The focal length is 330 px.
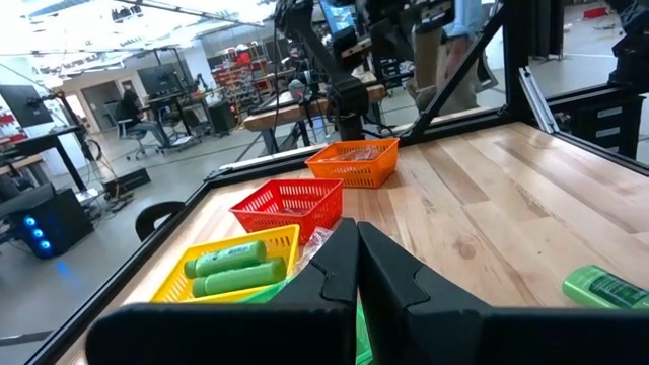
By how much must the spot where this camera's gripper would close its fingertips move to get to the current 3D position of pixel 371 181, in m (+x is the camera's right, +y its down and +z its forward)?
(0.073, -0.027, 0.498)

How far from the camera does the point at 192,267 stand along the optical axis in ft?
1.36

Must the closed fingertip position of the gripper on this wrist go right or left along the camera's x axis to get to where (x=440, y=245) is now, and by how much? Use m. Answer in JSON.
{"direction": "right", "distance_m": 0.131}

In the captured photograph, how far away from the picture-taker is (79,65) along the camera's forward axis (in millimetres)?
4288

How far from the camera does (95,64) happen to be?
435.4cm

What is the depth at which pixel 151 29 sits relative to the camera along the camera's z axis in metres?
4.46

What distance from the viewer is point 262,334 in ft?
0.11

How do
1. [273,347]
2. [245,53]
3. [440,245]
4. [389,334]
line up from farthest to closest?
[245,53] → [440,245] → [389,334] → [273,347]

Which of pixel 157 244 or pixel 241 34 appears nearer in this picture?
pixel 157 244

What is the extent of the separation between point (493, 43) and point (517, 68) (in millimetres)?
98

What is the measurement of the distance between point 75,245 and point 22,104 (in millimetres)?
1612

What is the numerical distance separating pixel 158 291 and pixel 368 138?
60.2 centimetres

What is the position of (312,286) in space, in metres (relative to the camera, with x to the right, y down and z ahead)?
(-0.003, 0.019, 0.064)

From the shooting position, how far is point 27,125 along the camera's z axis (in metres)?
3.42

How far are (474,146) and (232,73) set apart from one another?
4632 mm

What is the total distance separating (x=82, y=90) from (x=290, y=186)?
16.839 ft

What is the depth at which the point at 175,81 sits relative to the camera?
465.1cm

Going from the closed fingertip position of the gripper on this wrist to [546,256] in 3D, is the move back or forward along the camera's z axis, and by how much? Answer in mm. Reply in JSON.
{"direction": "forward", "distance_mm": 231}

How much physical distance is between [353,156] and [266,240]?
1.075ft

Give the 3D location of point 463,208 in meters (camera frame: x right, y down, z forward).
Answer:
(0.197, 0.032, 0.469)

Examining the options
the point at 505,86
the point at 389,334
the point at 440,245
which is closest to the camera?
the point at 389,334

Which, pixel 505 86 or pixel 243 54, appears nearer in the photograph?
pixel 505 86

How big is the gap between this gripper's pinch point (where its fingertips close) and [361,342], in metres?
0.17

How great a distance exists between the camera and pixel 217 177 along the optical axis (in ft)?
3.01

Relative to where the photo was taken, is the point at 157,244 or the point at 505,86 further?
the point at 505,86

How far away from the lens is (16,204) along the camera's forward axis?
10.150 feet

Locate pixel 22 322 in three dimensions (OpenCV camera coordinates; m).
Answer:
(-2.065, 0.930, 2.217)
